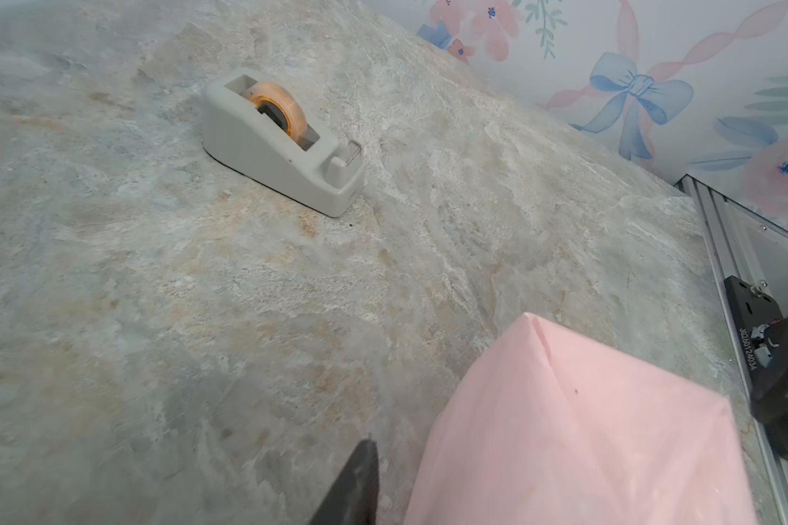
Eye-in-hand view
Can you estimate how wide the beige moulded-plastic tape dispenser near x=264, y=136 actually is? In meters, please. Approximately 0.063 meters.
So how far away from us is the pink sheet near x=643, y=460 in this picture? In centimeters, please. Looks like 10.3 centimeters.
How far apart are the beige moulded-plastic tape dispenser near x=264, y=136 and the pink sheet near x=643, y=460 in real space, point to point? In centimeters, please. About 27.2 centimeters.
